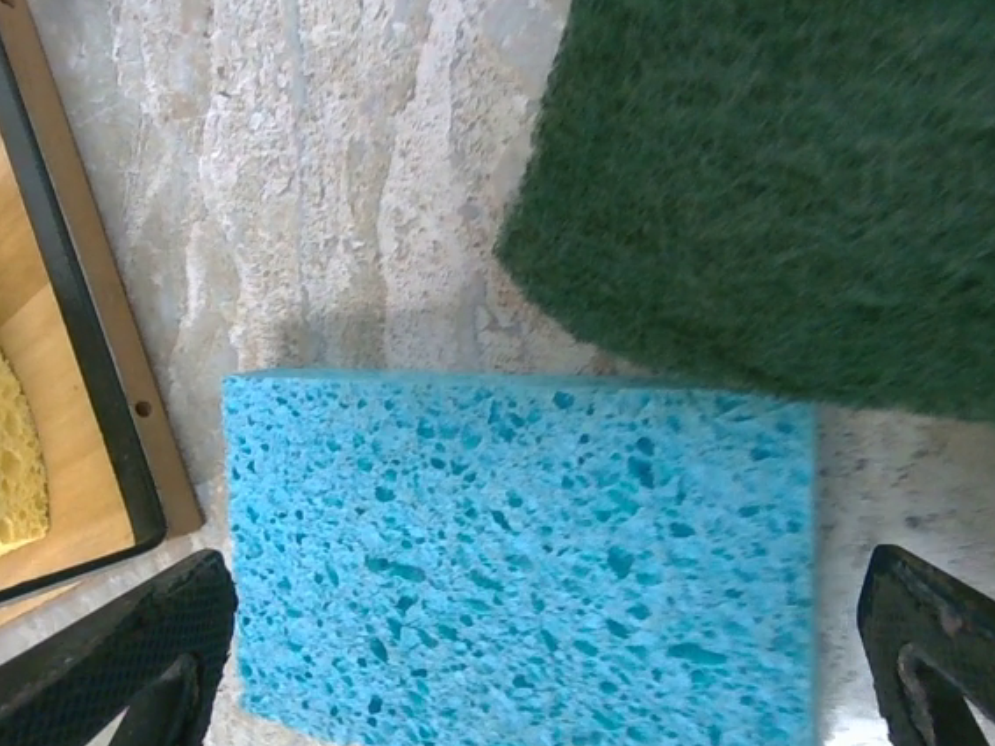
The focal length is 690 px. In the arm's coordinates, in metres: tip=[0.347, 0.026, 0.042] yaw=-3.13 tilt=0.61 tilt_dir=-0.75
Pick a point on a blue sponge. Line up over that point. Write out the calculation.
Blue sponge: pixel (497, 566)
Where the gripper would land: (598, 543)
Offset right in the image ≈ -0.019 m
Offset up in the image ≈ -0.007 m
Image right, in the arm's axes = (cos(yaw), sin(yaw)) = (cos(-3.13), sin(-3.13)) = (-1.000, -0.012)
Image up, in the arm's axes = (-sin(yaw), cos(yaw)) = (0.012, -1.000)
Move = offset right × image right + offset up × image up = -0.019 × (-1.000, -0.012) + (-0.007) × (0.012, -1.000) = (0.019, 0.007) m
New position = tip + move = (0.347, 0.026) + (0.019, 0.007) = (0.366, 0.033) m
Length of the move = √(0.019² + 0.007²) = 0.02025 m
Lined up already (within 0.02 m)? 0.02025 ≥ 0.02, so no
